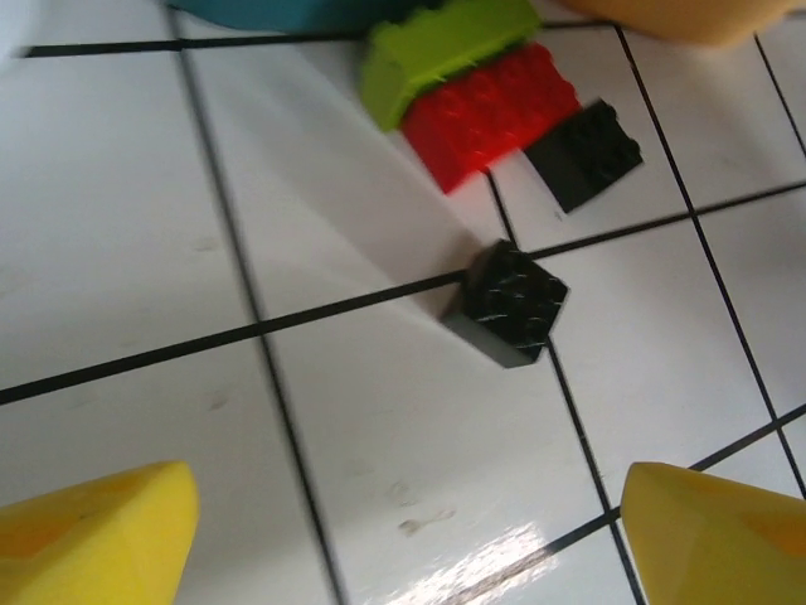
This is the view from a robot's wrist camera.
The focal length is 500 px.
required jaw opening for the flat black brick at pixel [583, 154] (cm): 3.6
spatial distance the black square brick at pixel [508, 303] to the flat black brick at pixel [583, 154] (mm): 70
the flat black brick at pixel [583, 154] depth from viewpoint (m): 0.187
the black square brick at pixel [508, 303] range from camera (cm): 16.2
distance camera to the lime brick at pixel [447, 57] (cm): 16.2
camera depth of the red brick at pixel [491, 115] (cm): 17.6
